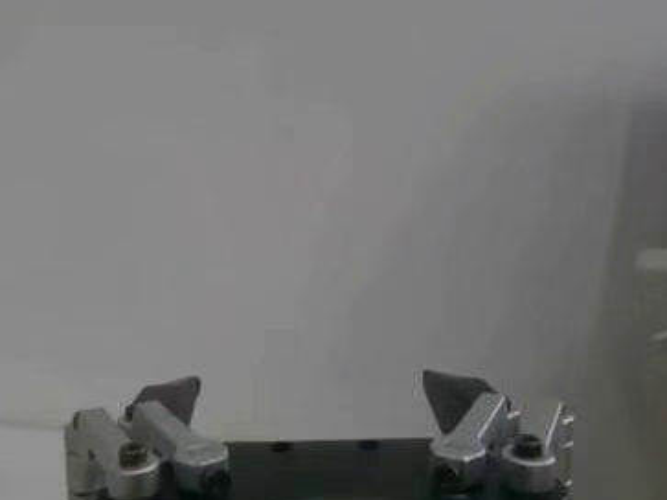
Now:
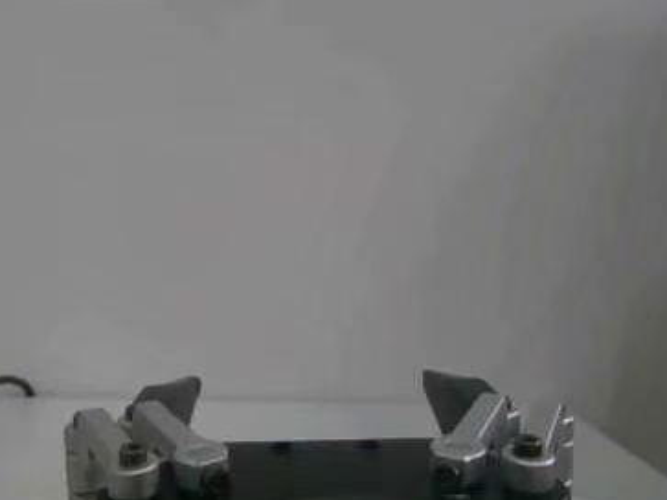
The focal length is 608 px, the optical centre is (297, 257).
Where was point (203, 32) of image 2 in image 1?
[145, 41]
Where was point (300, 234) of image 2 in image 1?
[229, 261]
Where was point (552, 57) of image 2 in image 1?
[493, 109]
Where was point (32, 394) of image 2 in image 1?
out of view
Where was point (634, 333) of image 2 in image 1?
[556, 389]
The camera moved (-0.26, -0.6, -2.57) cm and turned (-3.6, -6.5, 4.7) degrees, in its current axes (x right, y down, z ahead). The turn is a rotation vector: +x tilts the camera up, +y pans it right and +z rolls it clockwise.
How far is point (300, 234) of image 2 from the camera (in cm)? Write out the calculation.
Match in image 1: (229, 261)
Lens distortion: small
Without the rotation = (229, 261) rotated by (3.6, 6.5, -4.7) degrees = (297, 226)
Disparity in y = 226 - 234 = -8 px, too small to triangulate
Depth by eye: about 56.8 cm
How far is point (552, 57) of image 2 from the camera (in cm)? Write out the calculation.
Match in image 1: (493, 109)
Lens distortion: small
Without the rotation = (493, 109) rotated by (3.6, 6.5, -4.7) degrees = (561, 41)
Disparity in y = 41 - 57 = -16 px
Pixels from centre = 41 - 257 = -216 px
Depth = (focal length * move down - pixels from centre * move ahead) / disparity = (608 * (-0.6) - (-216) * (-2.57)) / (-16) = (-364.8 - 555.12) / (-16) = -919.92 / (-16) = 57.5 cm
